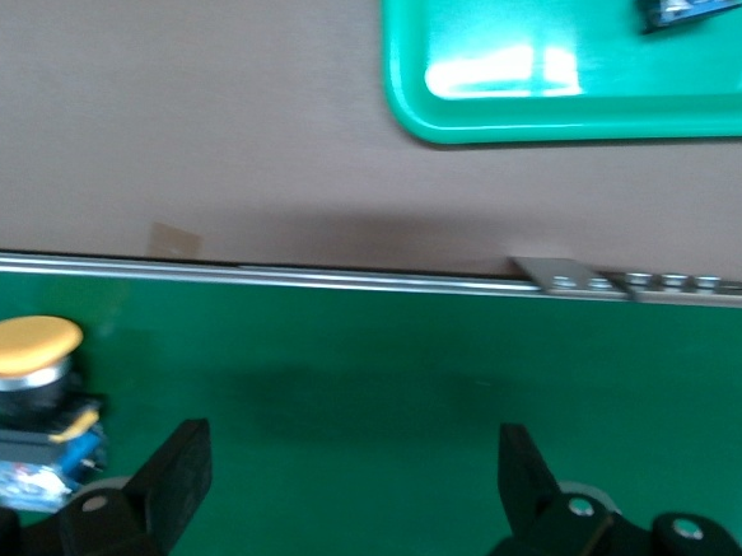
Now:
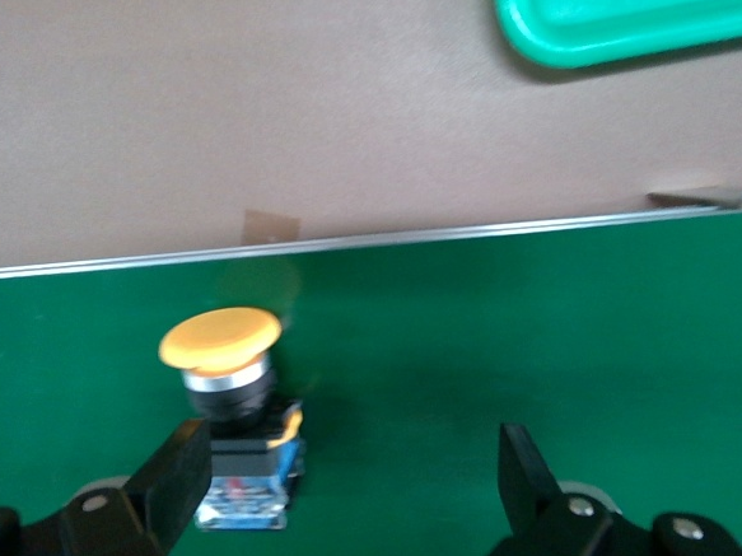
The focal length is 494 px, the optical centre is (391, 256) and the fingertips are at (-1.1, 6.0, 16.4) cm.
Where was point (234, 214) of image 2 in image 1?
[142, 224]
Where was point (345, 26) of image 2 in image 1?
[260, 71]
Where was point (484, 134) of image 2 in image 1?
[370, 185]
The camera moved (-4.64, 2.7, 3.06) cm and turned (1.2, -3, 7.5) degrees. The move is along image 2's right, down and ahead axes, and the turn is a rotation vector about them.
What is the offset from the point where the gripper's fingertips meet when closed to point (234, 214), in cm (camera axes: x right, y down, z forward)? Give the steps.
Same point in image 1: (142, 224)
Lens distortion: small
With the camera's turn undone = (142, 224) rotated by (-1.2, 3, -7.5) degrees = (172, 265)
Disparity in x = 172 - 234 = -62 px
Pixels from centre = 172 - 391 = -219 px
Depth = (focal length * move right - pixels from centre * move ahead) / disparity = (494 * (-4.64) - (-219) * 3.06) / (-62) = (-2292.16 - (-670.14)) / (-62) = -1622.02 / (-62) = 26.2 cm
Right of the camera = (x - centre x) * depth / focal length = (234 - 391) * 26.2 / 494 = -8.3 cm
Down from the camera = (y - centre y) * depth / focal length = (214 - 256) * 26.2 / 494 = -2.2 cm
Offset = (right, down, depth) - fingertips = (-8.3, -2.2, 26.2) - (-1.1, 6.0, 16.4) = (-7.2, -8.2, 9.8) cm
Between the fingers? no
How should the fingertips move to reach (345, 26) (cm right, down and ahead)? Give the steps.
Same point in image 1: (260, 71)
Lens distortion: small
With the camera's turn undone = (260, 71) rotated by (-1.2, 3, -7.5) degrees = (266, 102)
Disparity in x = 266 - 345 = -79 px
Pixels from centre = 266 - 391 = -125 px
Depth = (focal length * move right - pixels from centre * move ahead) / disparity = (494 * (-4.64) - (-125) * 3.06) / (-79) = (-2292.16 - (-382.5)) / (-79) = -1909.66 / (-79) = 24.2 cm
Right of the camera = (x - centre x) * depth / focal length = (345 - 391) * 24.2 / 494 = -2.3 cm
Down from the camera = (y - centre y) * depth / focal length = (26 - 256) * 24.2 / 494 = -11.3 cm
Offset = (right, down, depth) - fingertips = (-2.3, -11.3, 24.2) - (-1.1, 6.0, 16.4) = (-1.2, -17.3, 7.8) cm
Between the fingers? no
